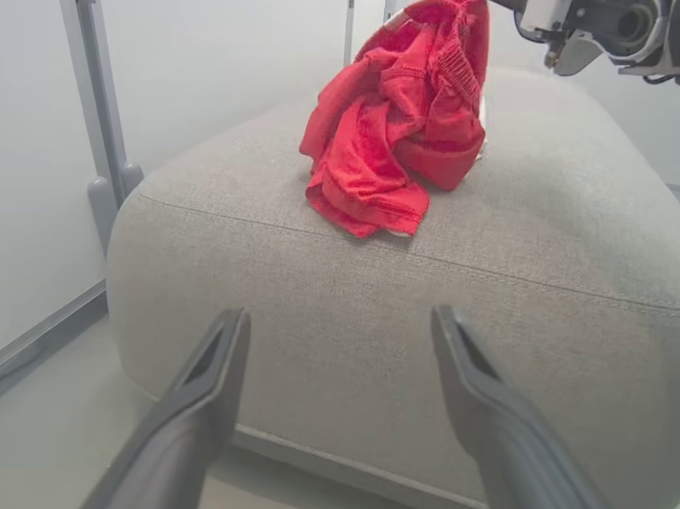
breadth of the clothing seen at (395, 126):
0.122 m.
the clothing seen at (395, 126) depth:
0.344 m.
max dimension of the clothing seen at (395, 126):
0.199 m.
